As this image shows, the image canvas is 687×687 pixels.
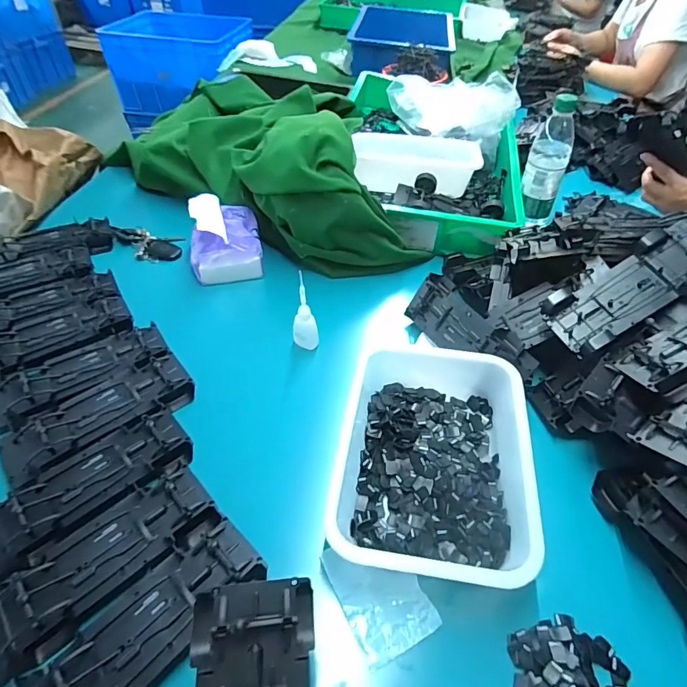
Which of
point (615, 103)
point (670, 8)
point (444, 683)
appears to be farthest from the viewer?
point (670, 8)

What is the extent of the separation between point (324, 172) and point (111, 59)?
7.174 feet

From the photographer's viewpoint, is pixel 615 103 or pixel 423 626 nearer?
pixel 423 626

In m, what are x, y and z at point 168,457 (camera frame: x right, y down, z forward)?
(-0.180, 0.118, 0.470)

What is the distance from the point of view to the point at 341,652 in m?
0.360

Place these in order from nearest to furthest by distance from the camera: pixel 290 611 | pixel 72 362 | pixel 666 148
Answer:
pixel 290 611, pixel 72 362, pixel 666 148

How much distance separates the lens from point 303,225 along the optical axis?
25.83 inches

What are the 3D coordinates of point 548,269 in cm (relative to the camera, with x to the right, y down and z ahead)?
(27.7, -10.0, 57.5)

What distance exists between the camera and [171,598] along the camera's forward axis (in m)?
0.373

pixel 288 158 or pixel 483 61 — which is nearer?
pixel 288 158

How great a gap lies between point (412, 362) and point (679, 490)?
28.6cm

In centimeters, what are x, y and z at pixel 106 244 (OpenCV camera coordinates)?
(-39.0, -16.6, 74.9)

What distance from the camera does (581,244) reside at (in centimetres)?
51.1

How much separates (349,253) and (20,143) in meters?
0.615

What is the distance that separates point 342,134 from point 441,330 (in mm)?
312

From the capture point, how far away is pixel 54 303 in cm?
62.0

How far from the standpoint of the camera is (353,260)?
0.683 m

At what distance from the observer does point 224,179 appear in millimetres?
760

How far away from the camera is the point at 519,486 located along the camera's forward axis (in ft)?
1.313

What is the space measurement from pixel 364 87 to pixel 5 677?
117.5 centimetres

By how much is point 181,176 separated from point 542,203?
0.635 m

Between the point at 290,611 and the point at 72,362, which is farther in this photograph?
the point at 72,362

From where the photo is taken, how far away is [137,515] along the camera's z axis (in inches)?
16.57
